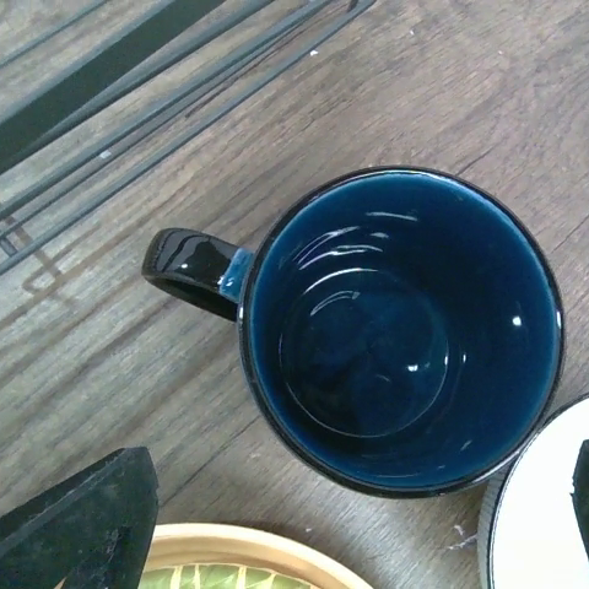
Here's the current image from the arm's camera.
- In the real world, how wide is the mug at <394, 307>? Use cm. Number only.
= 8.7
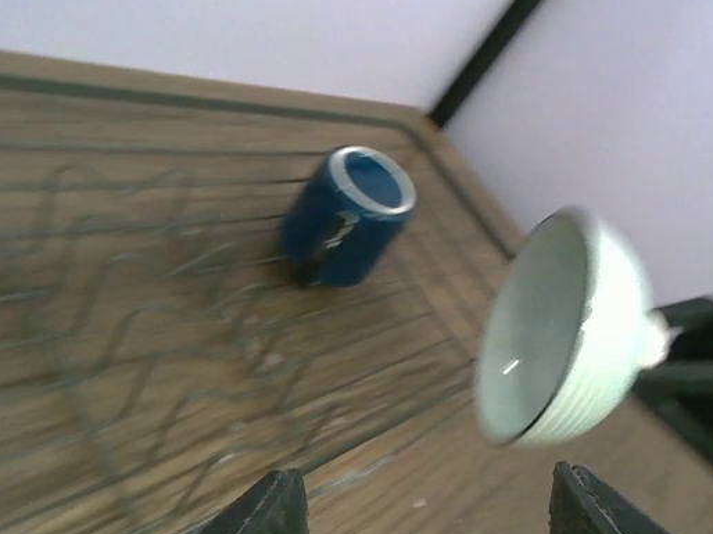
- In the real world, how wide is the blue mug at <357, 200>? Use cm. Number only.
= 7.9
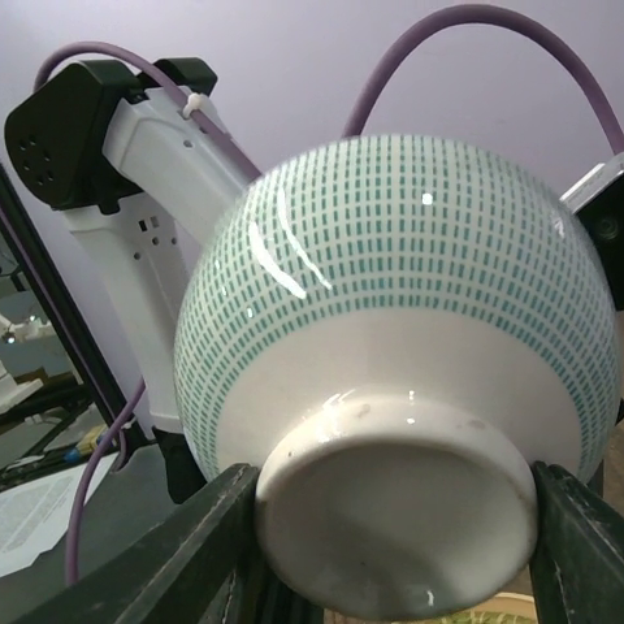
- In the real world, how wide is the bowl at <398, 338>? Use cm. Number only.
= 7.4
